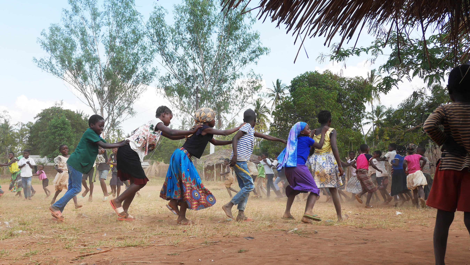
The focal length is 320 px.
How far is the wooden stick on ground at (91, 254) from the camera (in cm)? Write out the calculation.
Edge pixels: (72, 258), (112, 248)
True size ≈ 38.6 cm
Size in pixels = sqrt((112 - 72)^2 + (258 - 248)^2) = 41 px
Distance = focal length * true size / size in pixels = 320 * 38.6 / 41 = 301.3 cm
